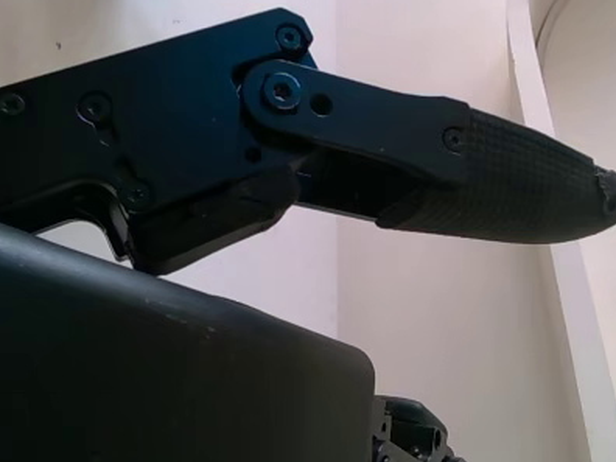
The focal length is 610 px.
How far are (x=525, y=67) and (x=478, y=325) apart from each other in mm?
363

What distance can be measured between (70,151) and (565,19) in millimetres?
1176

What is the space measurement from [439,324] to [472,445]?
149 millimetres

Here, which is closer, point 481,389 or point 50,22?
point 50,22

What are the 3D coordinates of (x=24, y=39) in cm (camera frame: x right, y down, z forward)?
(-12.1, -8.2, 26.0)

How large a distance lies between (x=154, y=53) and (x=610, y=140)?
0.98 metres

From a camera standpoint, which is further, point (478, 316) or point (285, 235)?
point (478, 316)

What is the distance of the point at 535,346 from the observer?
0.76 m

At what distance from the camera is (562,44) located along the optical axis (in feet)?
3.46

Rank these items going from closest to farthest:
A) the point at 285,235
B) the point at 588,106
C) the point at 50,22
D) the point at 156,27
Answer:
the point at 50,22 → the point at 156,27 → the point at 285,235 → the point at 588,106

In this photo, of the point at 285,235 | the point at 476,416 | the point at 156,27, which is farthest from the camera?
the point at 476,416

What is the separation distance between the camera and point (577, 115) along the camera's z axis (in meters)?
0.97

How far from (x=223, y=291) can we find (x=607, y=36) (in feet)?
3.00

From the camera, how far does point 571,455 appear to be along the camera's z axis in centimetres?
69.6

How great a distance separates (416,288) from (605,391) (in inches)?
10.57

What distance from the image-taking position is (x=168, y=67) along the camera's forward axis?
0.09 metres

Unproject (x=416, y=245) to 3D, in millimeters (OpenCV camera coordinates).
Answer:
(147, 18, 830)

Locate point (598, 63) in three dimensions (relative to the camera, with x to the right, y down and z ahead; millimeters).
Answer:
(492, -285, 1008)

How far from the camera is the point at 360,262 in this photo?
83.2cm

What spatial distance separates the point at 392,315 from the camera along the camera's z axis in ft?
2.62

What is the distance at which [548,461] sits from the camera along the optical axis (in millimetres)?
702

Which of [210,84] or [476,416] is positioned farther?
[476,416]

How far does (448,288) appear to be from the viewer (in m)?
0.80
